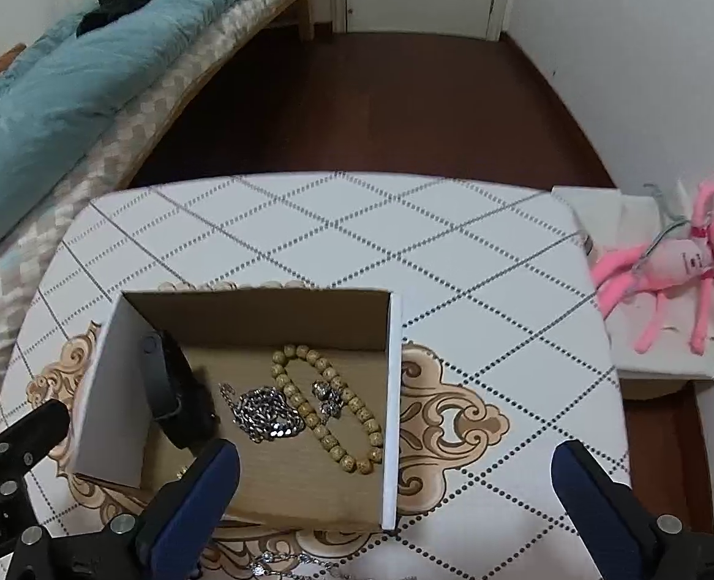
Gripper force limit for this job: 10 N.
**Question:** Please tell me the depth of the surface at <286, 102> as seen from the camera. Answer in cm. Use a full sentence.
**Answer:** The depth at the surface at <286, 102> is 129.8 centimetres.

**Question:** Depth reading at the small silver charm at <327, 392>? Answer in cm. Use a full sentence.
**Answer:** The small silver charm at <327, 392> sits 23.1 centimetres from the camera.

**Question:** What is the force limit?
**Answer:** 10 N

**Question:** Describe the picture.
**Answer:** An open box holding jewelry and a black watch-like item sits on a table with a patterned white cloth, with a bed and a pink toy nearby.

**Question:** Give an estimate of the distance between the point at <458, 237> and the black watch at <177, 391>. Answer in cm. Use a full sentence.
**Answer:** The distance from the point at <458, 237> to the black watch at <177, 391> is 24.1 centimetres.

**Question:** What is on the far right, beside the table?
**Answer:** A pink stuffed toy

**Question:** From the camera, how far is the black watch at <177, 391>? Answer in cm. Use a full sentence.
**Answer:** The black watch at <177, 391> sits 19.7 centimetres from the camera.

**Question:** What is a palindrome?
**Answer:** A palindrome is a word or phrase that reads the same forwards and backwards.

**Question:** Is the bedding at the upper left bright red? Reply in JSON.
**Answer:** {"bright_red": false, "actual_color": "light blue"}

